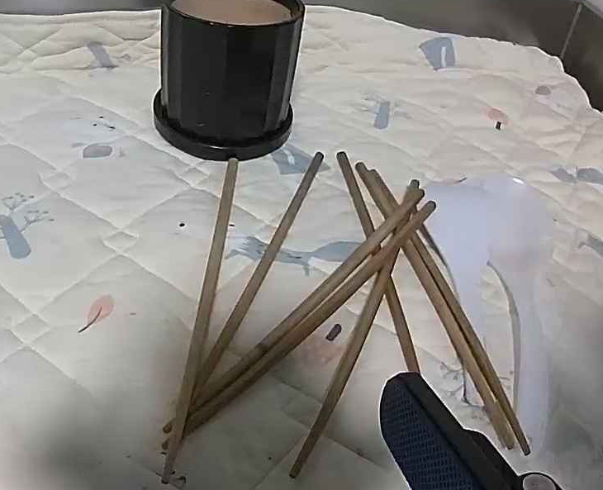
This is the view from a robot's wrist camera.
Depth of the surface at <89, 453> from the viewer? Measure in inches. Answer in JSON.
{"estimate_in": 8.6}
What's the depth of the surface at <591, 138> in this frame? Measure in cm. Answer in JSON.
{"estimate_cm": 49.4}
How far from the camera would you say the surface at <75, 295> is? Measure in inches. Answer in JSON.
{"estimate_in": 10.7}
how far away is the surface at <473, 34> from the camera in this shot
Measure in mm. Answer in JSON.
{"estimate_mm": 573}
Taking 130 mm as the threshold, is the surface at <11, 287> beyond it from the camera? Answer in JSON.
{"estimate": true}
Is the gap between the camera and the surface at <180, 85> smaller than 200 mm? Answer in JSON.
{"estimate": false}
